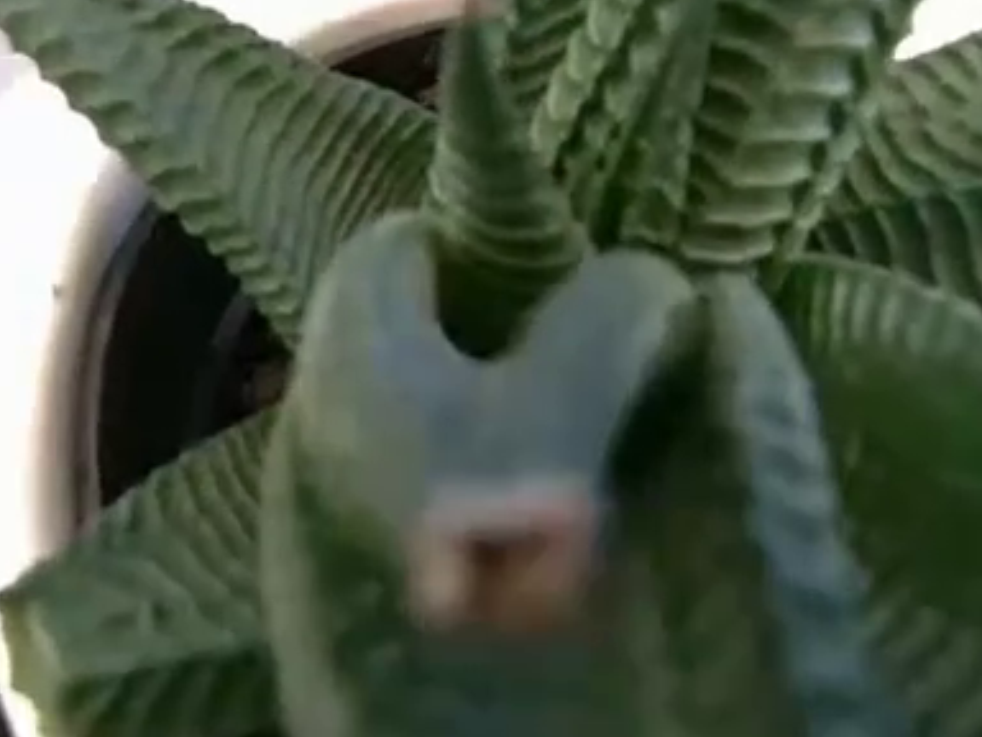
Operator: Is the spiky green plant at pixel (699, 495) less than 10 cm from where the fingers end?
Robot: yes
